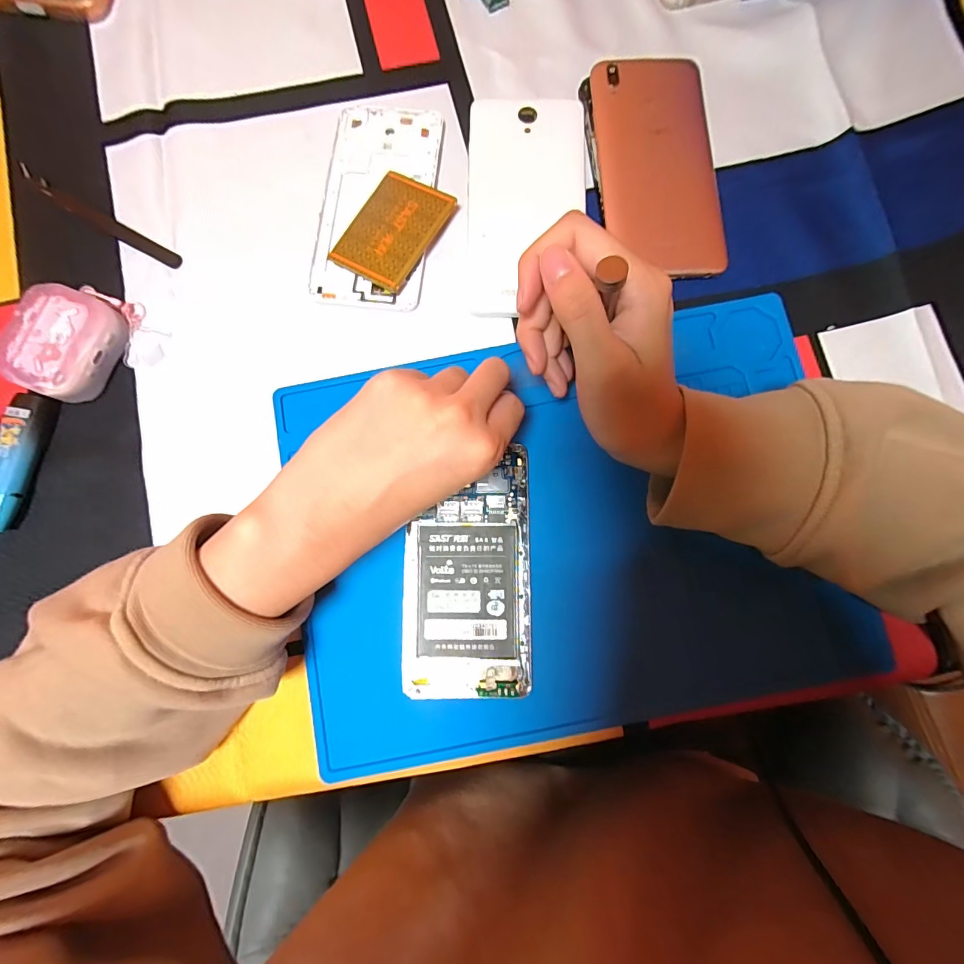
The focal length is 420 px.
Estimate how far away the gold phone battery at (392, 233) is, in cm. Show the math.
Opposite edges: (426, 185), (361, 277)
True size parallel to the image plane ≈ 7.2 cm
Size in the image = √((426 - 361)² + (277 - 185)²) = 113 px
Distance = focal length · true size / size in the image = 420 · 7.2 / 113 = 26.8 cm
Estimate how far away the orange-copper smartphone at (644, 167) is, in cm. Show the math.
Opposite edges: (637, 59), (672, 278)
True size parallel to the image plane ≈ 14.3 cm
Size in the image = √((672 - 637)² + (278 - 59)²) = 222 px
Distance = focal length · true size / size in the image = 420 · 14.3 / 222 = 27.1 cm
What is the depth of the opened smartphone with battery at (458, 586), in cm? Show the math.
Opposite edges: (513, 443), (511, 698)
True size parallel to the image plane ≈ 14.5 cm
Size in the image = √((513 - 511)² + (698 - 443)²) = 255 px
Distance = focal length · true size / size in the image = 420 · 14.5 / 255 = 23.9 cm
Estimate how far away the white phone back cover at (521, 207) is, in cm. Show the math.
Opposite edges: (518, 100), (515, 316)
True size parallel to the image plane ≈ 14.0 cm
Size in the image = √((518 - 515)² + (316 - 100)²) = 216 px
Distance = focal length · true size / size in the image = 420 · 14.0 / 216 = 27.2 cm
